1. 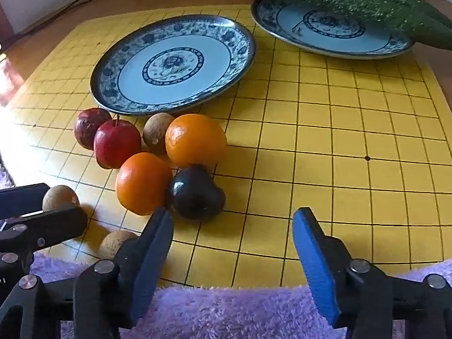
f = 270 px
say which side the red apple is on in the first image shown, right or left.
left
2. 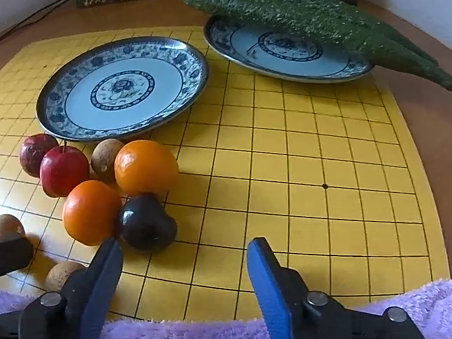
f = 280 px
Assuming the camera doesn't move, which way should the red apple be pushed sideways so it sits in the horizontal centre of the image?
right
